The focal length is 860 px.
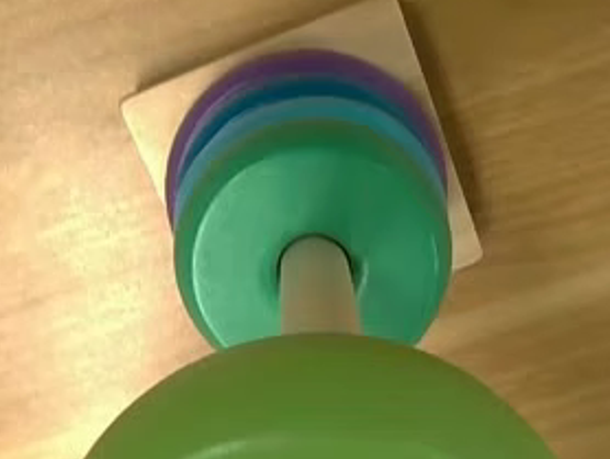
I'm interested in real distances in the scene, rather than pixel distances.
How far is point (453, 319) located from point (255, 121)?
4.93 inches

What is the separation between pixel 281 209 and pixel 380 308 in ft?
0.097

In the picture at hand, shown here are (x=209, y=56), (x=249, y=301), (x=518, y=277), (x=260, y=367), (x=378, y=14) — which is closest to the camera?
(x=260, y=367)

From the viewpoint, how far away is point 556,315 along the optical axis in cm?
28.7

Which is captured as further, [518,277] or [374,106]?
[518,277]

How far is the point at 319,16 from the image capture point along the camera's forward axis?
0.258m

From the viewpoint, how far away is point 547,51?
26.2 centimetres

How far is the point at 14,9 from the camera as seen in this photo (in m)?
0.257

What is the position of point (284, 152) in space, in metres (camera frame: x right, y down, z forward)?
(-0.004, -0.015, 0.170)

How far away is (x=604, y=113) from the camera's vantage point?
26.7 centimetres

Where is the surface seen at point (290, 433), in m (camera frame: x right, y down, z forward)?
(-0.001, 0.018, 0.073)

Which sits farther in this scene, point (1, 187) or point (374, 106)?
point (1, 187)

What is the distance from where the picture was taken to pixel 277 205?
0.563 ft

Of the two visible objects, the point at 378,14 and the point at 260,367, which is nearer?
the point at 260,367

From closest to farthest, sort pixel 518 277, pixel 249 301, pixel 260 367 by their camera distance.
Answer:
pixel 260 367, pixel 249 301, pixel 518 277

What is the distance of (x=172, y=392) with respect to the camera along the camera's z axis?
83mm

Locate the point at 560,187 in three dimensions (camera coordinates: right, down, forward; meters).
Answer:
(0.081, -0.013, 0.274)

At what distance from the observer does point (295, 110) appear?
0.189 m

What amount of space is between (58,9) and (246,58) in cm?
6.1

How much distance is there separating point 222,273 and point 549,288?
0.147 m

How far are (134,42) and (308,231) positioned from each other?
0.116 m

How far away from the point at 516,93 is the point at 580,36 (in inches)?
0.98

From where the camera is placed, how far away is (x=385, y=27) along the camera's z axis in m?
0.240
